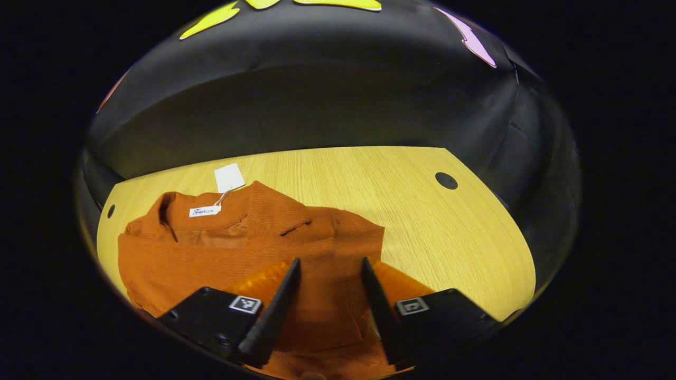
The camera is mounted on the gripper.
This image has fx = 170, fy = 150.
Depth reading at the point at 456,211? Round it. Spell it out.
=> ten inches
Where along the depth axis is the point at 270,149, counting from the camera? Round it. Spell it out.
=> eleven inches
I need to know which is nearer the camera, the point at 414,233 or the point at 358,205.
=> the point at 414,233
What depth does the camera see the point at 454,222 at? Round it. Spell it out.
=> nine inches
